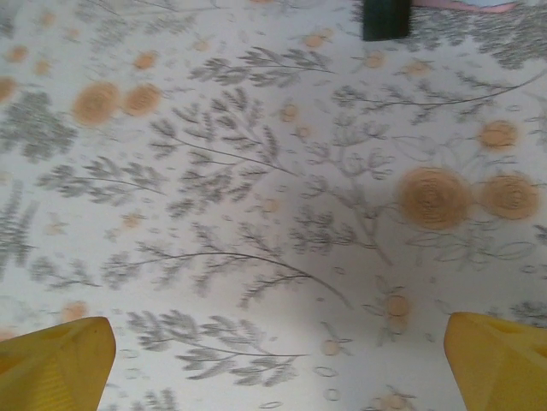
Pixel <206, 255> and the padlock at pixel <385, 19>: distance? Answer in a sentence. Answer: It's about 194 mm.
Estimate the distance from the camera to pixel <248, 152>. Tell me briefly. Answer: Roughly 226 mm from the viewpoint.
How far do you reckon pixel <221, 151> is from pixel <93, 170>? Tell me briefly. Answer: 101 mm or so.
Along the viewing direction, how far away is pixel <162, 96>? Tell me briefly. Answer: Roughly 257 mm from the viewpoint.
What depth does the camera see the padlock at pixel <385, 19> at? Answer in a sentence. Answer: Its depth is about 220 mm.
